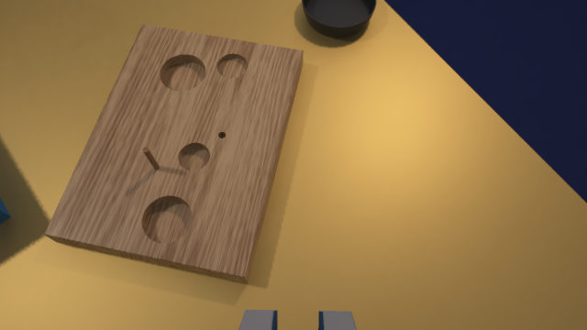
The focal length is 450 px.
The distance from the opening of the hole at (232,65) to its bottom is 0.2 inches.
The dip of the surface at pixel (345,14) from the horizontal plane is 0°.
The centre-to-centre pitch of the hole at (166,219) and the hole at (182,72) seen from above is 5.0 inches.
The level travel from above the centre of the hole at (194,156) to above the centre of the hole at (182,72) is 3.1 inches.
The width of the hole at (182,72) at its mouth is 1.5 inches.
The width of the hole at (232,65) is 1.0 inches.
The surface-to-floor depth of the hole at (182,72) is 0.4 inches.
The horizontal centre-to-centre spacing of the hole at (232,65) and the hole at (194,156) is 3.4 inches.
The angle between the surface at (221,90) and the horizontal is 0°.
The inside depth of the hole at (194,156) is 0.4 inches.
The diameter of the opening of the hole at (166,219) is 1.4 inches.
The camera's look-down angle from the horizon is 64°.
